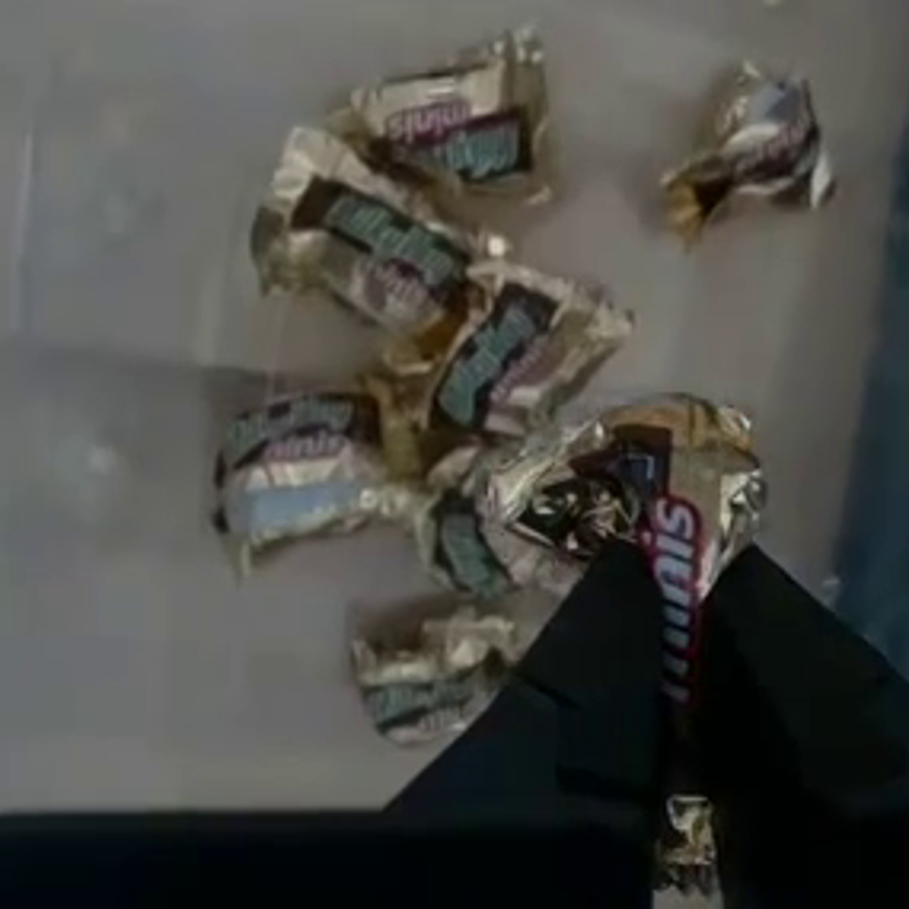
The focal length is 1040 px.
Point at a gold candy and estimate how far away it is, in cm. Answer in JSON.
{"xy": [757, 164], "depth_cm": 22.9}
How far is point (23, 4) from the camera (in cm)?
21.5
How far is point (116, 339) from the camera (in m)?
0.23
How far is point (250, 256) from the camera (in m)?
0.23
